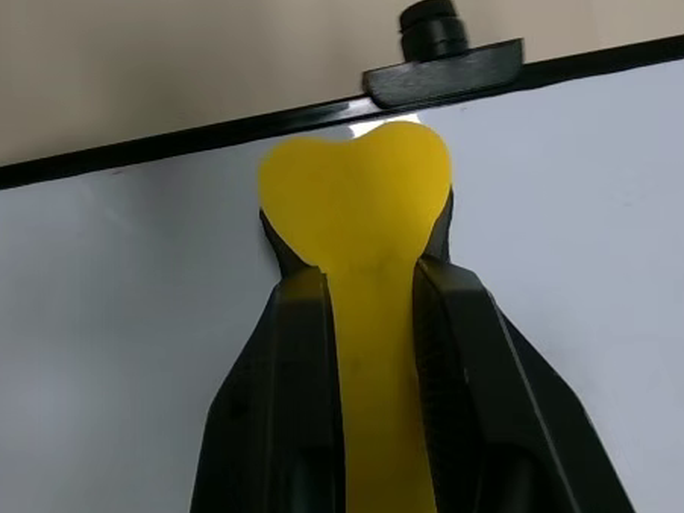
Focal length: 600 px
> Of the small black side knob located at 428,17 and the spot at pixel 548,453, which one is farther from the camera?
small black side knob located at 428,17
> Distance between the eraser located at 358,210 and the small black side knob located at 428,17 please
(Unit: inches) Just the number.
1.7
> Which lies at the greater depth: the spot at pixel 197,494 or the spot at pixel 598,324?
spot at pixel 598,324
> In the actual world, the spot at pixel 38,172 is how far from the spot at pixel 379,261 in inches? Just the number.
2.6
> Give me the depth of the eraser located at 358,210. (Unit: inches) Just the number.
3.9
